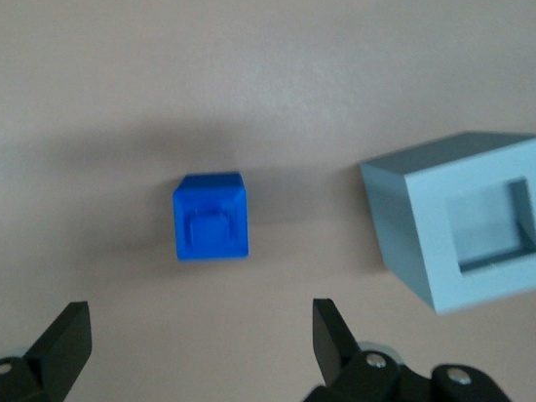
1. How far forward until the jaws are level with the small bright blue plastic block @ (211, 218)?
60 mm
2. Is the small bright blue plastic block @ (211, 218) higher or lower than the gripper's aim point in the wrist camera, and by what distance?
Up by 18 mm
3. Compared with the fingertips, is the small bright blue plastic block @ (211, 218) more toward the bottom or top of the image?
Top
